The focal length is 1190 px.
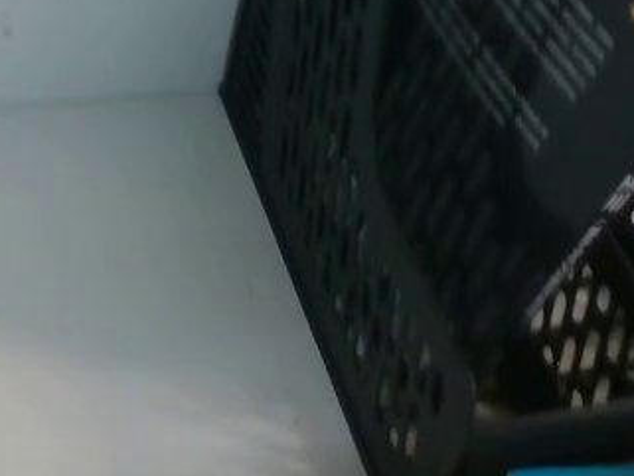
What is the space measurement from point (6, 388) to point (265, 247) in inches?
5.44

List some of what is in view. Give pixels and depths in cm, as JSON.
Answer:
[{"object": "stand", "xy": [338, 68], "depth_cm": 48.9}, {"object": "book", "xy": [593, 6], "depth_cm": 40.1}]

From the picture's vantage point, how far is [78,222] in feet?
1.790

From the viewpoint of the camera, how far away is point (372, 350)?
18.81 inches

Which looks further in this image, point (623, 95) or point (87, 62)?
point (87, 62)

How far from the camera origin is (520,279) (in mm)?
456

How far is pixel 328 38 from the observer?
0.494 m

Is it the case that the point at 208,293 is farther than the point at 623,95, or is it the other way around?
the point at 208,293

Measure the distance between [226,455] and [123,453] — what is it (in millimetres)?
40

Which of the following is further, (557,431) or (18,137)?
(18,137)

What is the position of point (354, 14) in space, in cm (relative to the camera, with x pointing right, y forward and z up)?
(1.5, 47.0, 8.9)

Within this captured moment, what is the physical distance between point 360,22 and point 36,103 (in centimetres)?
19.6

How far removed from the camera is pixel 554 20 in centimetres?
41.9

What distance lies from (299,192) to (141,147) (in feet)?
0.312

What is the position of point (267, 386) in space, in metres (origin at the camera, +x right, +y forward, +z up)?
(-0.021, 0.508, -0.062)

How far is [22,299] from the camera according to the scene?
0.510 m

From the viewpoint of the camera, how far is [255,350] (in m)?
0.520

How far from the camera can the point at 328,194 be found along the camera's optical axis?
50.9cm
